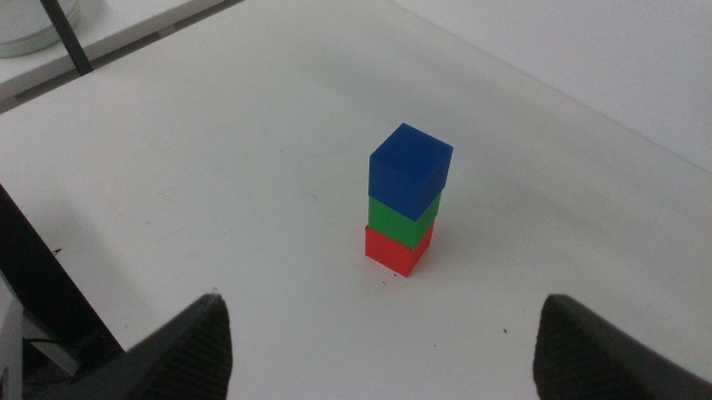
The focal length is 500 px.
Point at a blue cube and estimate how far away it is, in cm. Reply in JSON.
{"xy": [408, 167], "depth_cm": 40.0}
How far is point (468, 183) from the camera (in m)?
0.591
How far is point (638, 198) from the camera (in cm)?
58.5
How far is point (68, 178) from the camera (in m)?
0.573
